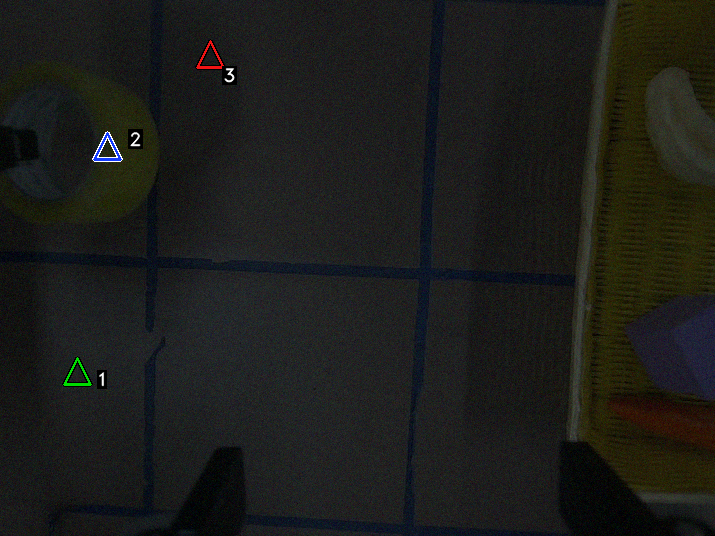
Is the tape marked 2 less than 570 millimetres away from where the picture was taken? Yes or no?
Yes.

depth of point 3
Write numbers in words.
Four hundred forty-four millimetres.

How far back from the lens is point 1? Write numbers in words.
Four hundred seventy-three millimetres.

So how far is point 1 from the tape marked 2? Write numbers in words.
Two hundred twenty-seven millimetres.

